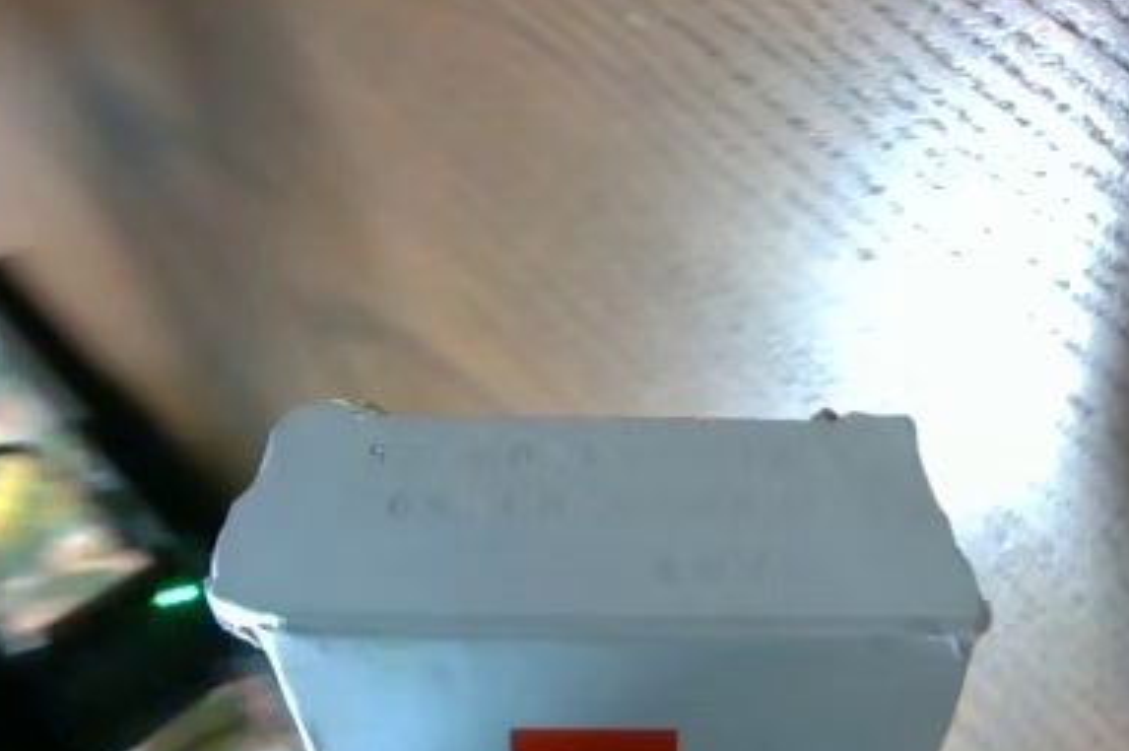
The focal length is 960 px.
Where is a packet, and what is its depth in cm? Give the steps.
Pixel: (610, 625)
Endpoints: (294, 713), (947, 727)
Size in the image = √((947 - 294)² + (727 - 713)²) = 653 px
True size ≈ 4.1 cm
Depth = focal length · true size / size in the image = 960 · 4.1 / 653 = 6.0 cm
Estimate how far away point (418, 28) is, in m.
0.173
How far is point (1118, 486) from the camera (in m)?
0.129
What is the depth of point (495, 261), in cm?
19.6
